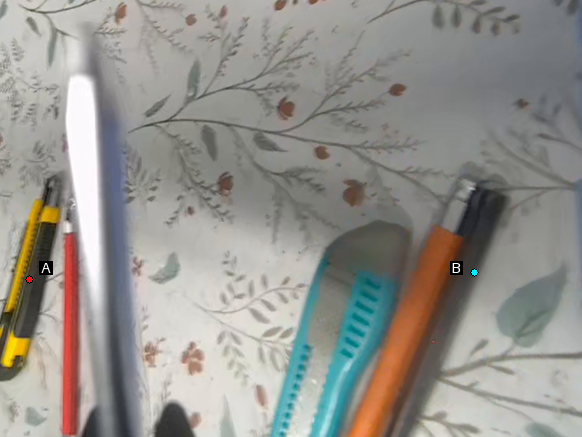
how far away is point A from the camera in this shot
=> 15.9 inches.
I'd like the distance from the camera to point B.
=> 9.5 inches.
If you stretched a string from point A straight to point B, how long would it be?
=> 12.4 inches.
